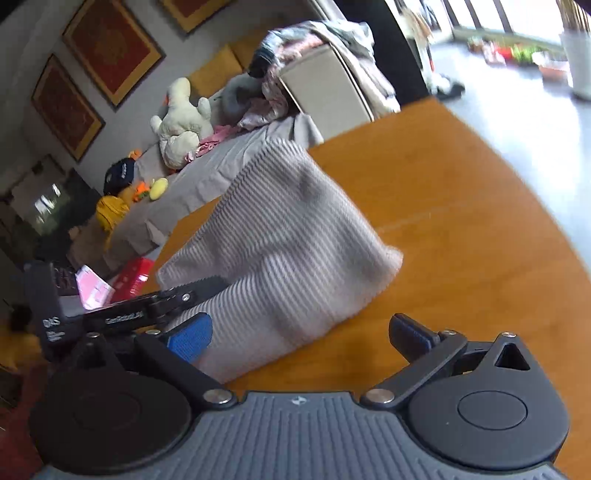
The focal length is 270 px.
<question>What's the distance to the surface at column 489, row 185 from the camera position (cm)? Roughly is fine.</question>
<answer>roughly 20 cm</answer>
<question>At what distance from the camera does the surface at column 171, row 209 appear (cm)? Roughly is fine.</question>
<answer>roughly 135 cm</answer>
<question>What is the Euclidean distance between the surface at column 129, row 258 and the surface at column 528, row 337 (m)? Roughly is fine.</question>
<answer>roughly 2.03 m</answer>
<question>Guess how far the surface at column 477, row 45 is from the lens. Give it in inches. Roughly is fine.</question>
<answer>roughly 69 in</answer>
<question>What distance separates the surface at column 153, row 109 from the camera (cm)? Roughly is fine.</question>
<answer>roughly 173 cm</answer>
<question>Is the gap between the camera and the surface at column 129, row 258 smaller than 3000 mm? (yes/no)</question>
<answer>yes</answer>
